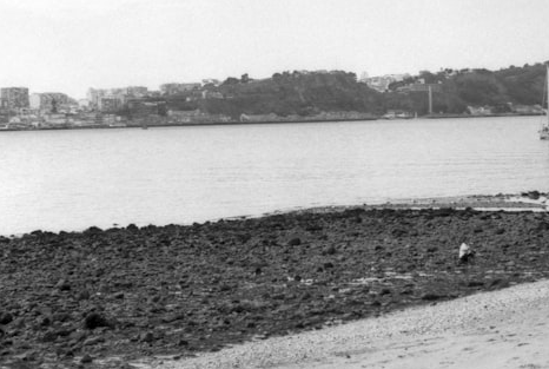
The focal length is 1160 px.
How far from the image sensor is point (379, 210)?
3230 centimetres

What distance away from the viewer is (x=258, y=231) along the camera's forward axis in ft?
85.8

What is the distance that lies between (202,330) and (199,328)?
14 centimetres

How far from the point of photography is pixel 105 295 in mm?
16280

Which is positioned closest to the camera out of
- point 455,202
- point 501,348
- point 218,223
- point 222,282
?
point 501,348

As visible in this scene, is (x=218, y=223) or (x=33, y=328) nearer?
(x=33, y=328)

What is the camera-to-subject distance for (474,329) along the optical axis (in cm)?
1178

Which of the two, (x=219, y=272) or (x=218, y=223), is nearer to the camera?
(x=219, y=272)

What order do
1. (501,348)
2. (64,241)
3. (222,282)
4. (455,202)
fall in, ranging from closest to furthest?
(501,348), (222,282), (64,241), (455,202)

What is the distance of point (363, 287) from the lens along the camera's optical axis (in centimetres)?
1633

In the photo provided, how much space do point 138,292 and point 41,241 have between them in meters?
9.80

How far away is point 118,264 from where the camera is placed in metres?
20.5

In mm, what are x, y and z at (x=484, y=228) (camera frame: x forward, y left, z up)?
(24001, -4357, -904)

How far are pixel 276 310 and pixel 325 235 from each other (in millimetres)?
9874

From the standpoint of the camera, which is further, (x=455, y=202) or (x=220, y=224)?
(x=455, y=202)

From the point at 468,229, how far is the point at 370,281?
739 cm

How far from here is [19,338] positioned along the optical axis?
13.0m

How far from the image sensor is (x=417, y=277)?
1728 centimetres

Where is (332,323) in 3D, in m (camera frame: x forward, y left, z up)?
(13.64, -0.68, -1.63)

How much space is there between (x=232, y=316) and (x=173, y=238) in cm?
1079

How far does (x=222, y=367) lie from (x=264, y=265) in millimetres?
8056

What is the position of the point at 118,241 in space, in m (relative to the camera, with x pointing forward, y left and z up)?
(24.96, 3.32, -1.21)

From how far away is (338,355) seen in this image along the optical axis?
11236mm
